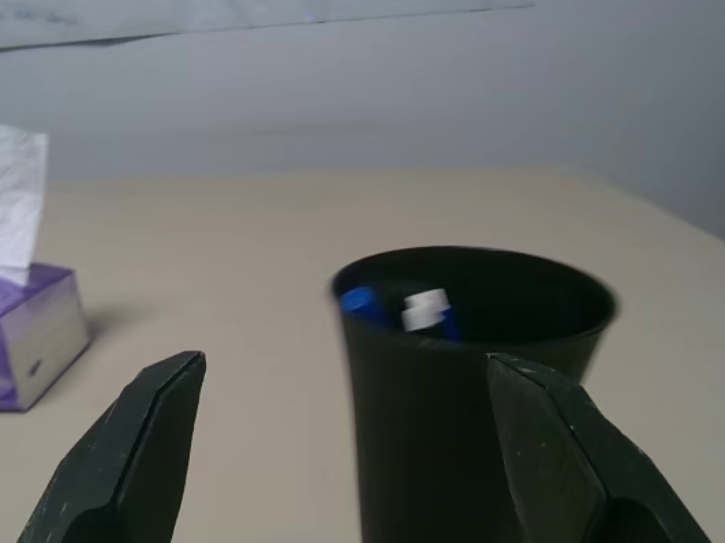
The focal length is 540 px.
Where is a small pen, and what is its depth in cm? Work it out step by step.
Position in the image: (425, 311)
Opposite edges: (402, 315), (453, 315)
Apparent size = 453 − 402 = 51 px
Real size ≈ 1.9 cm
Depth = focal length × real size / apparent size = 540 × 1.9 / 51 = 20.1 cm
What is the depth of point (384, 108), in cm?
124.2
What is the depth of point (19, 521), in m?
0.24
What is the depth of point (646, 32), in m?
1.14
